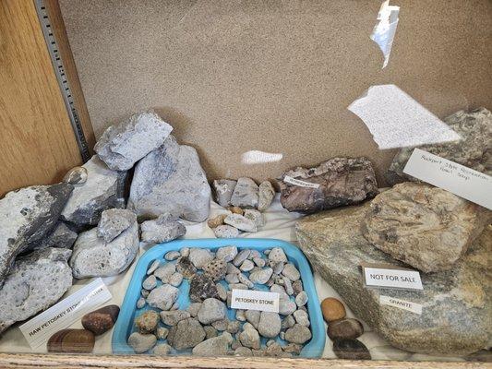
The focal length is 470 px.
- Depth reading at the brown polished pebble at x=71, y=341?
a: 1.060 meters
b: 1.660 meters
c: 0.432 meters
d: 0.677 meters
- d
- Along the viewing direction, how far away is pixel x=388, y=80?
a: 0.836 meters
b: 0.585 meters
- a
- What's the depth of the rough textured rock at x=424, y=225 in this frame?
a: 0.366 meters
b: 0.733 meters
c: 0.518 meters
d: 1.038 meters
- b
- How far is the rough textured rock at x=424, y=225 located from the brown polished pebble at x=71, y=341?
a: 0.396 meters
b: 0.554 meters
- b
